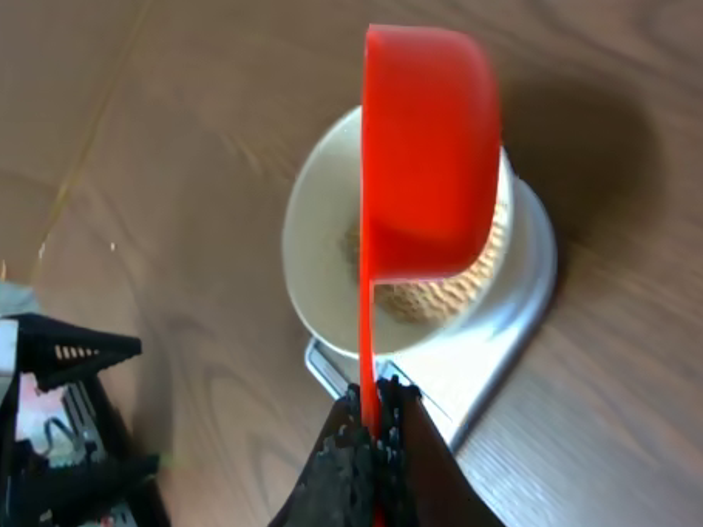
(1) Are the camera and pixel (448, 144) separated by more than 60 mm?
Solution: yes
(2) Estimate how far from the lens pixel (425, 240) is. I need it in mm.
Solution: About 99 mm from the camera.
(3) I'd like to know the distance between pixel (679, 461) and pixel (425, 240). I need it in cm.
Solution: roughly 26.3 cm
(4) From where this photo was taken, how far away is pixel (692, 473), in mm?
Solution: 264 mm, roughly.
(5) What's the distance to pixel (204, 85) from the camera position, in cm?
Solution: The camera is 68.9 cm from pixel (204, 85).
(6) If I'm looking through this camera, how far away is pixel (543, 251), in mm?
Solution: Close to 317 mm.
